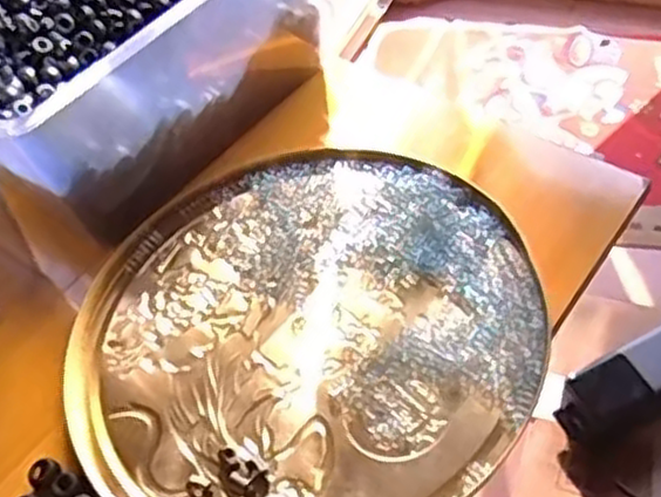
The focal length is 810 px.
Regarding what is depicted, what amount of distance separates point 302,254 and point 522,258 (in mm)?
147

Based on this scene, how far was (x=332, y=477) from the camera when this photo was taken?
0.463 m

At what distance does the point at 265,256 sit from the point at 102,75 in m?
0.157

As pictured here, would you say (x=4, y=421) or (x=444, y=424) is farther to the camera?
(x=4, y=421)

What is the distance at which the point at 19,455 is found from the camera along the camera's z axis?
1.675 ft

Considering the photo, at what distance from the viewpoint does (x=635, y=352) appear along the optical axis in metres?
0.658

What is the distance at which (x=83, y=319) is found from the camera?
559mm

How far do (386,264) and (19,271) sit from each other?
262 millimetres

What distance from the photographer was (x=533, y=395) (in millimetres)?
469

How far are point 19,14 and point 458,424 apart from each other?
0.504 metres

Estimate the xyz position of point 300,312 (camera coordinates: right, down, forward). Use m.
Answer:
(-0.018, 0.041, 0.532)

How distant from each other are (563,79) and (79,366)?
107.8 centimetres

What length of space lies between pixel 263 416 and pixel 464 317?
5.34 inches

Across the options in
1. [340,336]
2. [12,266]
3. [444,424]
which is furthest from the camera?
[12,266]

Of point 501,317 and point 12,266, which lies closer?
point 501,317

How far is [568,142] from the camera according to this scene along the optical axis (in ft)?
4.224

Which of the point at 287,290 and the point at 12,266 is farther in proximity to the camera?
the point at 12,266

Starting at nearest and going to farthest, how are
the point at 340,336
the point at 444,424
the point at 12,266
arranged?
the point at 444,424, the point at 340,336, the point at 12,266

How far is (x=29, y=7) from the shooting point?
0.706m

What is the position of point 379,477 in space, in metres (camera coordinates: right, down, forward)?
(0.028, 0.127, 0.458)

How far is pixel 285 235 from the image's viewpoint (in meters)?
0.573

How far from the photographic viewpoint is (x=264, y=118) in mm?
680

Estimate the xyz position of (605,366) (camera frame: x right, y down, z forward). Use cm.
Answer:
(22.9, 9.8, 66.4)
